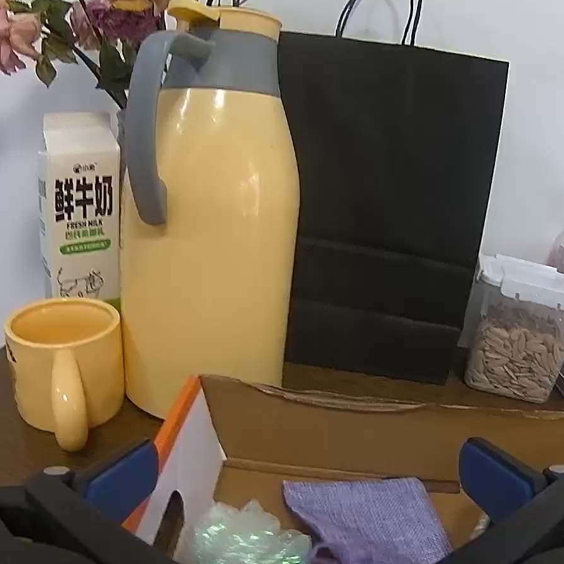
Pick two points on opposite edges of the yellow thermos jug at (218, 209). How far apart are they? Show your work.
Actual span: about 13.2 cm
Edge pixels: (121, 207), (299, 212)
Apparent span = sqrt((299 - 121)^2 + (212 - 207)^2) = 178 px
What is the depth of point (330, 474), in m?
0.315
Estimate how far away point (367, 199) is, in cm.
43.1
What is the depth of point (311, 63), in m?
0.398
